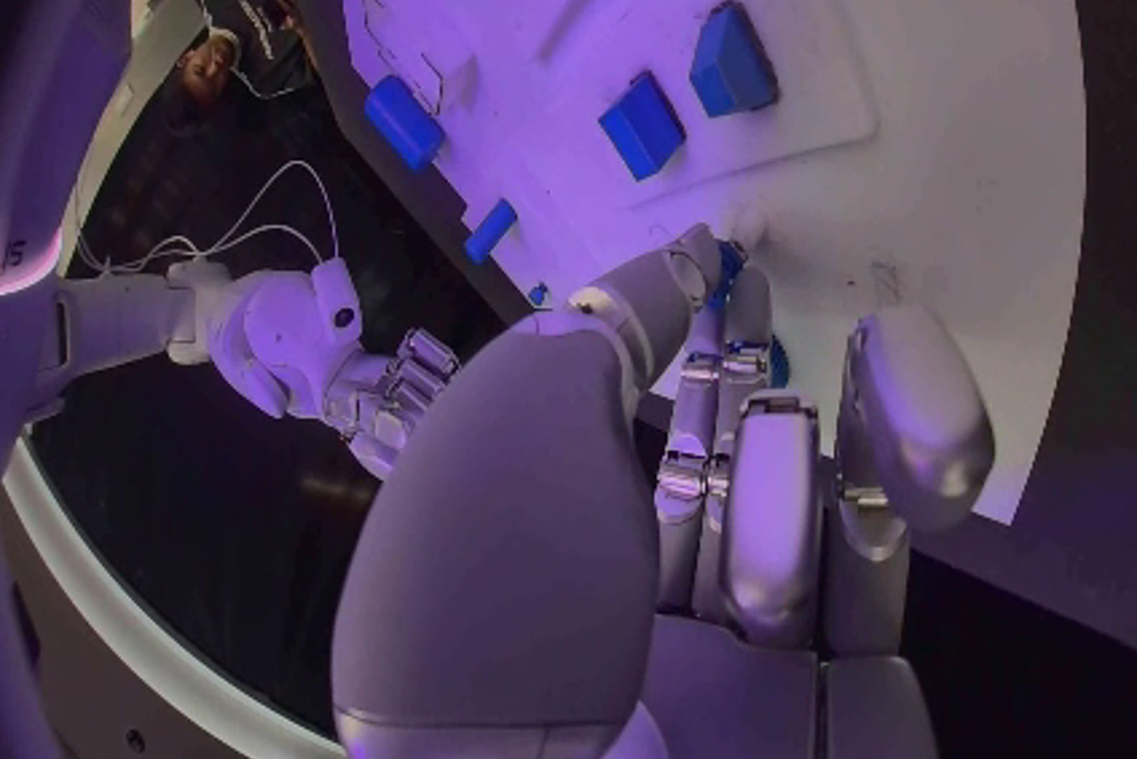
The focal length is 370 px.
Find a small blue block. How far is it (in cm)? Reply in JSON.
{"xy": [642, 124], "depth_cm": 9.8}
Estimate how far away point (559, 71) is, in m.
0.12
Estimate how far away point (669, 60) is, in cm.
8.9
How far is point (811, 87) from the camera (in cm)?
7.1
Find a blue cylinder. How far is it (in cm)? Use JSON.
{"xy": [494, 226], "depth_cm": 21.7}
